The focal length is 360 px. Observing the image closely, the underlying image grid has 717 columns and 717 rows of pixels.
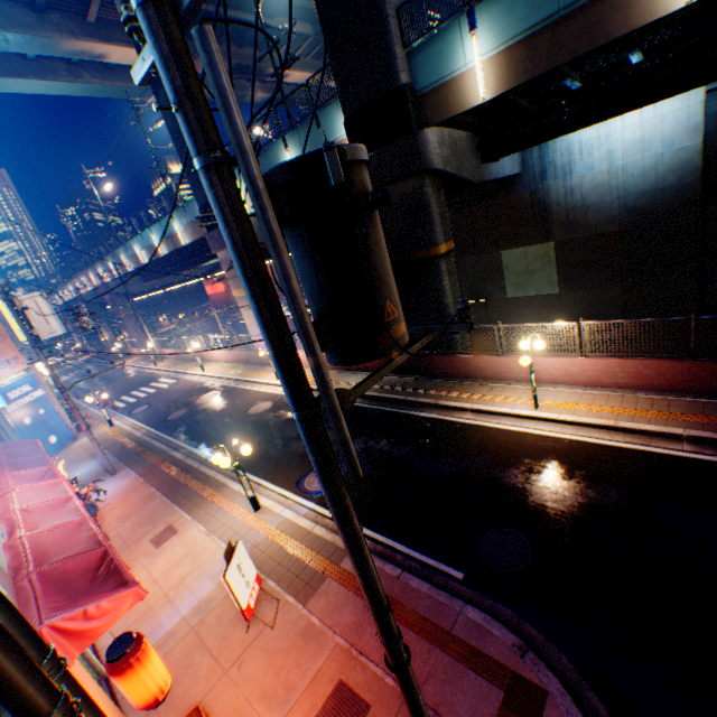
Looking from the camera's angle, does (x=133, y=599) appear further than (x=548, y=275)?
No

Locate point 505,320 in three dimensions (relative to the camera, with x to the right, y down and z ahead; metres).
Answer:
(9.87, -2.51, 24.02)

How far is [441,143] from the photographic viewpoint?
13.6 meters

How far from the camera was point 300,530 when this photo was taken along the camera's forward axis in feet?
30.4

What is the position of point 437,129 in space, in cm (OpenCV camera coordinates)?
(294, -852, 1334)

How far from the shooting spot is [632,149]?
16641 mm

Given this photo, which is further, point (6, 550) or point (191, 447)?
point (191, 447)

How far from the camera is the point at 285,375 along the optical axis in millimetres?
2646

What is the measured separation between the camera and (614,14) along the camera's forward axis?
9367mm

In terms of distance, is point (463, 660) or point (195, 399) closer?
point (463, 660)

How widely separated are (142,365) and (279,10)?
109 feet

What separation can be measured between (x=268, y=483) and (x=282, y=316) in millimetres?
10695

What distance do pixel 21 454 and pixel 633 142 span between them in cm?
2625

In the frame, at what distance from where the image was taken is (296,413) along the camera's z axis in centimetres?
275

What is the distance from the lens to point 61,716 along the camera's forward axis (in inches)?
88.0

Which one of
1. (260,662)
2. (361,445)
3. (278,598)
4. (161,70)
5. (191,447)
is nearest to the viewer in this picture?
(161,70)

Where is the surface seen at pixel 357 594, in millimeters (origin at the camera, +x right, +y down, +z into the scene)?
(-11, 4731, 7191)

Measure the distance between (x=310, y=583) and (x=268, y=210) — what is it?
7959mm

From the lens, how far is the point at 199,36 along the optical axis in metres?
2.01

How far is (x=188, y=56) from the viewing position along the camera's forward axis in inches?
80.9

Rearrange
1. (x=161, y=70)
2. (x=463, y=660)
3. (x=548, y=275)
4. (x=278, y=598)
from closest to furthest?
(x=161, y=70) → (x=463, y=660) → (x=278, y=598) → (x=548, y=275)

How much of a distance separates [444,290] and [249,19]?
31225 millimetres

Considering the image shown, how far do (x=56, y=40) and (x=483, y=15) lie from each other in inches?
1110
